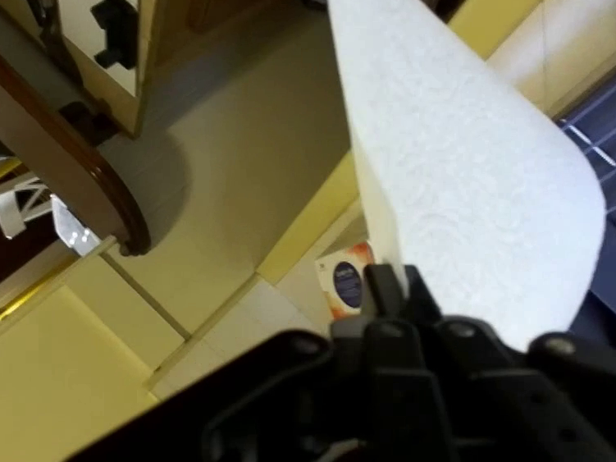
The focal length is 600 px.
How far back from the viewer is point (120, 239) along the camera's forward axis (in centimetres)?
117.9

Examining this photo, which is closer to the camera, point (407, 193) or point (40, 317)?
point (407, 193)

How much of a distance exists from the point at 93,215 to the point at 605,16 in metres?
0.934

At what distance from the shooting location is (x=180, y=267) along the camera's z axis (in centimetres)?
122.7

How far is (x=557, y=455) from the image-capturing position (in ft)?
0.279

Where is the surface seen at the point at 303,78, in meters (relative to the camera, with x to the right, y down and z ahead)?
(-0.013, -0.367, 1.457)

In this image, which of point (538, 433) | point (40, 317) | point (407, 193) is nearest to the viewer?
point (538, 433)

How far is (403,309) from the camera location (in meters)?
0.142

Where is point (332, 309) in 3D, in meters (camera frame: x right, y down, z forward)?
(0.037, 0.120, 0.913)

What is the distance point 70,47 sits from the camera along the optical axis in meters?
1.194

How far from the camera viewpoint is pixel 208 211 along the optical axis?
128.2 centimetres

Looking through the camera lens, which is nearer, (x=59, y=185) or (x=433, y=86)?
(x=433, y=86)

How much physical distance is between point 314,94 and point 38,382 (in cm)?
87.6

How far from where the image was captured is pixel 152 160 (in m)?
1.279

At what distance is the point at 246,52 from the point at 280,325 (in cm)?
65.5

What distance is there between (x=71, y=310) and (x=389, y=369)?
3.805 feet

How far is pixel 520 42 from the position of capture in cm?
60.1

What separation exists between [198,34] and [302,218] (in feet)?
1.674

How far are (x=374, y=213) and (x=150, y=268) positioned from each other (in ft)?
3.590

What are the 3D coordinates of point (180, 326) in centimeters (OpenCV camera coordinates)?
(-25.9, 19.3, 120.1)

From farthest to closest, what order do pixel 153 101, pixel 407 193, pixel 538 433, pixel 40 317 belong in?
pixel 153 101, pixel 40 317, pixel 407 193, pixel 538 433

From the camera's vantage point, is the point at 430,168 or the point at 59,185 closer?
the point at 430,168

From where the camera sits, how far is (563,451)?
3.38 inches
